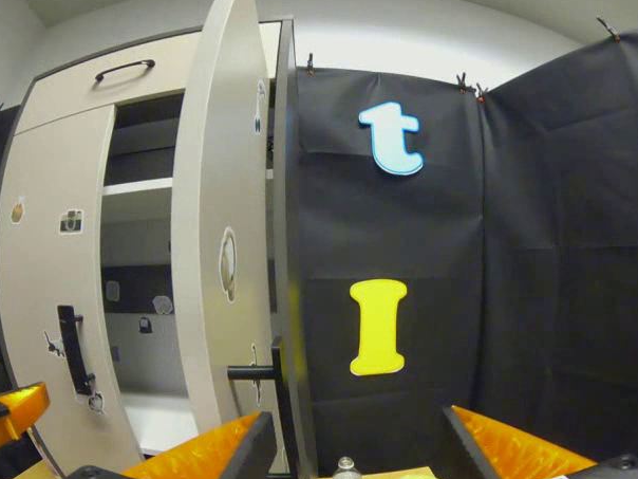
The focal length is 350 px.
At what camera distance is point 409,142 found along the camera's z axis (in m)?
1.05

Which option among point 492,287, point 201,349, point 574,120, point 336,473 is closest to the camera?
point 201,349

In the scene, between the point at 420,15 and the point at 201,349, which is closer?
the point at 201,349

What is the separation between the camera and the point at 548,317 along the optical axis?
0.77 meters

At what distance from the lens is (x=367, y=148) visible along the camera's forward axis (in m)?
1.02

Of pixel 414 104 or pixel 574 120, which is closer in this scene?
pixel 574 120

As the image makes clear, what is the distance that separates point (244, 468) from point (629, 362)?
880mm

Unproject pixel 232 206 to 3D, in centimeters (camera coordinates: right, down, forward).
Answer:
(-6.4, -2.8, 24.6)

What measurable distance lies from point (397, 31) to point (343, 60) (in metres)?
0.36

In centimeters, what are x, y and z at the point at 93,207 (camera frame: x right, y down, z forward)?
(-31.7, -5.6, 39.8)

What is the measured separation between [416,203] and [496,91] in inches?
24.56

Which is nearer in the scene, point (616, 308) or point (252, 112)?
point (252, 112)

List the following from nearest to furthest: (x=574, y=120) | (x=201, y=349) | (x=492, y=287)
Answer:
(x=201, y=349) < (x=574, y=120) < (x=492, y=287)

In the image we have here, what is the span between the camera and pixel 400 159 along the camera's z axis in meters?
1.02

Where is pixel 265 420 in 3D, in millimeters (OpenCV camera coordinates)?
(-27, 95, 138)

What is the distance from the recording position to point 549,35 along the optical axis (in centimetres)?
138.5

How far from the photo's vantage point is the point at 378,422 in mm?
905

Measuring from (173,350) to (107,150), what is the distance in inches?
20.60

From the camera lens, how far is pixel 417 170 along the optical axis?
1040 millimetres

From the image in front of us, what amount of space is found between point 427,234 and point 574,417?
2.540 ft

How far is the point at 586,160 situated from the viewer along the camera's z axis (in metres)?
0.68

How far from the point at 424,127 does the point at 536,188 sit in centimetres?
44.2

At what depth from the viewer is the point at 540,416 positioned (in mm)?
707
